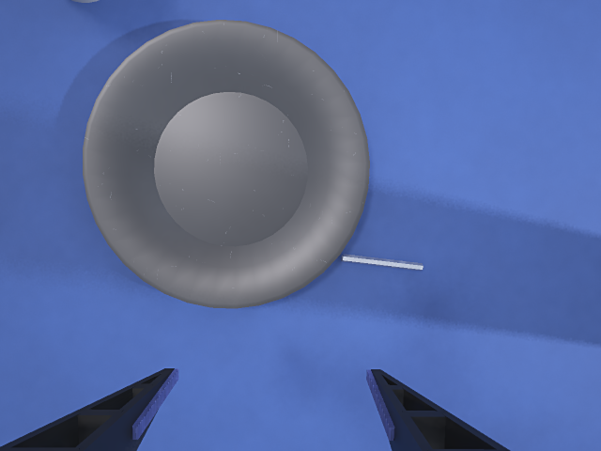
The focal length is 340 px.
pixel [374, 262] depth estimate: 24.4cm.
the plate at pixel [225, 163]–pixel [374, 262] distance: 12.6cm.
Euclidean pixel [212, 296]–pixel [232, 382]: 7.2cm.
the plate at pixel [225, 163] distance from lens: 23.7cm.
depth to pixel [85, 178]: 22.2cm.
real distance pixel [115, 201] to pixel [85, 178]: 2.2cm.
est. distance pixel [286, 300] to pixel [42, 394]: 19.1cm.
